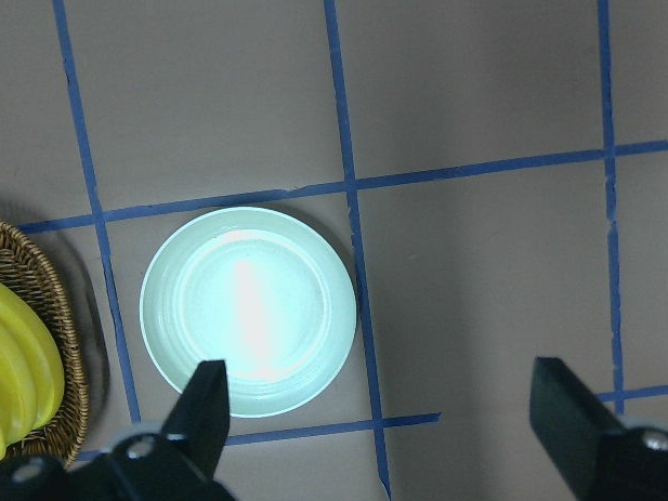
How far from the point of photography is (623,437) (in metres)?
0.107

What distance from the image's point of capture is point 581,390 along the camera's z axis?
123mm

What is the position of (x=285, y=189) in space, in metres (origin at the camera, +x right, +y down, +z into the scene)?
(-0.045, -0.056, 0.470)

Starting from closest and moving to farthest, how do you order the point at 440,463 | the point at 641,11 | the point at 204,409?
the point at 204,409, the point at 641,11, the point at 440,463

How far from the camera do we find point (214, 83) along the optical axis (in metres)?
0.458

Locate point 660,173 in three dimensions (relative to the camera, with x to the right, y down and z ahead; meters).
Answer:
(0.302, -0.071, 0.462)

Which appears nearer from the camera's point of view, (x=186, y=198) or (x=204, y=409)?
(x=204, y=409)

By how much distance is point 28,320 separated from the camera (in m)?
0.450

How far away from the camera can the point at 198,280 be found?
47.6 cm

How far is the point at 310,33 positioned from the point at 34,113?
26.2cm

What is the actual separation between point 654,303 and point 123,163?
1.700 ft

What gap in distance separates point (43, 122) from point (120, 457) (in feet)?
1.502

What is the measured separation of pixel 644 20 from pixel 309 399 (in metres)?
0.459

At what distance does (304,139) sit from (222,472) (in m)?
0.342

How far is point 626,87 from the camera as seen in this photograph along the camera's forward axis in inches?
17.77

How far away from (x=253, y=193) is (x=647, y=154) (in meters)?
0.365

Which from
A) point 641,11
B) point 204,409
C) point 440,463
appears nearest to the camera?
point 204,409

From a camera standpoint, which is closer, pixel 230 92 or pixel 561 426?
pixel 561 426

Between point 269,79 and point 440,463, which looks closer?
point 269,79

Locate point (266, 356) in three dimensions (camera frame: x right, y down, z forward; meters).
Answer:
(-0.064, 0.102, 0.488)

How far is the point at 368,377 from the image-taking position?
0.496m

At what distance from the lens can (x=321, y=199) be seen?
47.1 centimetres

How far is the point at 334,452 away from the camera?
0.508 meters
